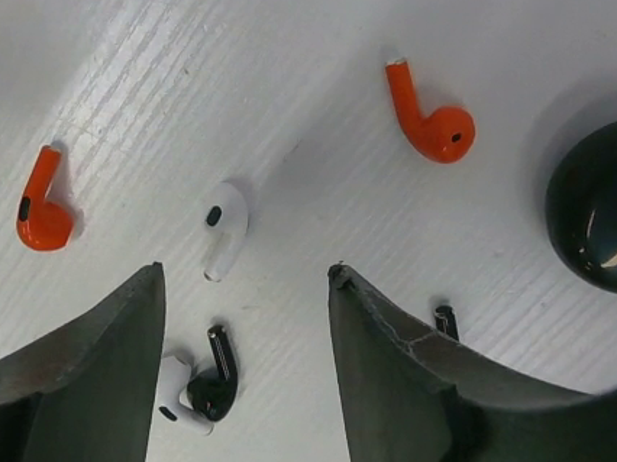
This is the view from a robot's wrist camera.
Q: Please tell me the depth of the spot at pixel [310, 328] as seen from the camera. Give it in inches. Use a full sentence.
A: The spot at pixel [310, 328] appears at a camera distance of 7.3 inches.
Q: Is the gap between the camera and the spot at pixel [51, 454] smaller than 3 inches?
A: Yes
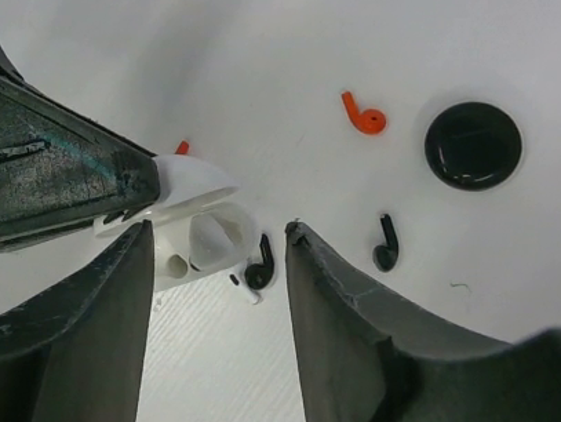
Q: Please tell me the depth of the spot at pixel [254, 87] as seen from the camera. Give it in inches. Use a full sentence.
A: The spot at pixel [254, 87] appears at a camera distance of 13.3 inches.
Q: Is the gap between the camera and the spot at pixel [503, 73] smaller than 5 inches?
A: No
